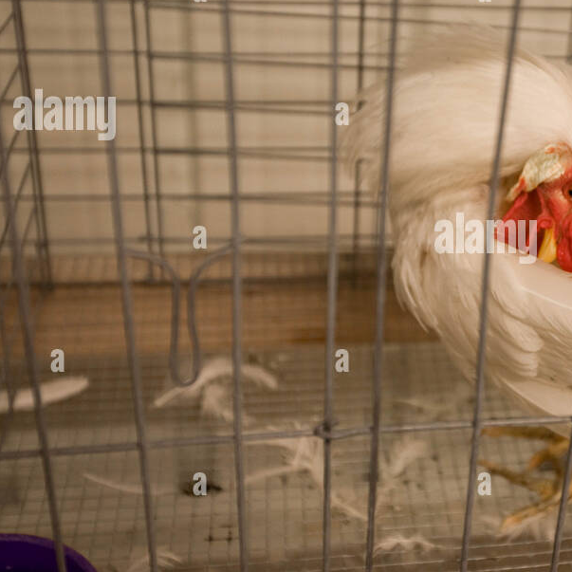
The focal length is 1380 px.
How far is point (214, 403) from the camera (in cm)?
74.8
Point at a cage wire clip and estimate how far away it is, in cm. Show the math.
Location: (177, 309)
Opposite edges: (173, 265), (186, 386)
Apparent size = sqrt((186 - 173)^2 + (386 - 265)^2) = 122 px
Actual size: about 4.7 cm
Distance from the camera = focal length * actual size / apparent size = 1380 * 4.7 / 122 = 53.2 cm
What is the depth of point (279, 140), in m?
0.85
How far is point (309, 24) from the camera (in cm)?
80.9
